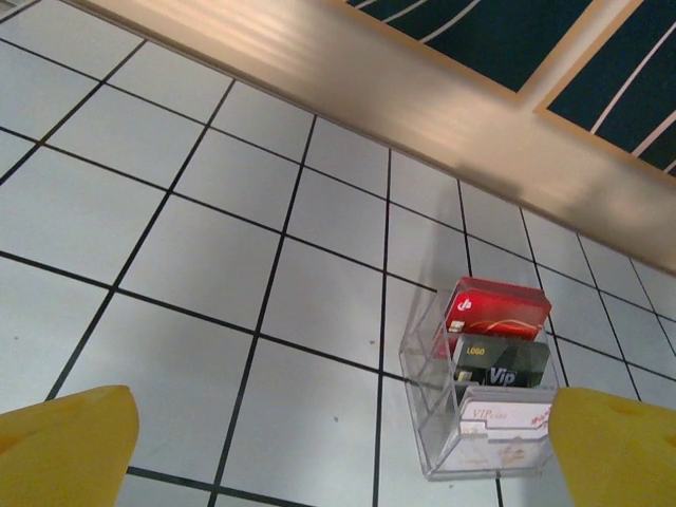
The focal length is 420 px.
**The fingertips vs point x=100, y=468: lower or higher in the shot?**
Higher.

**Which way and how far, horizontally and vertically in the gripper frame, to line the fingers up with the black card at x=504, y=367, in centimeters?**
12.3 cm right and 13.9 cm down.

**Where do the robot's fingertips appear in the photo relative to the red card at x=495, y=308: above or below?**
Below.

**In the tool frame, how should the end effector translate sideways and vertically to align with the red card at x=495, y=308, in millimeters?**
115 mm right and 99 mm down.

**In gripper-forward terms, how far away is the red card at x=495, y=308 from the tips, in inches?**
Roughly 7.5 in.

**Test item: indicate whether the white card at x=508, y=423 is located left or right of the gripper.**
Right.

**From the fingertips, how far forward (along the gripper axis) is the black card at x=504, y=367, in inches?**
Roughly 6.8 in.

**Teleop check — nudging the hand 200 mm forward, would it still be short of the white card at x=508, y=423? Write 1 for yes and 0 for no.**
0

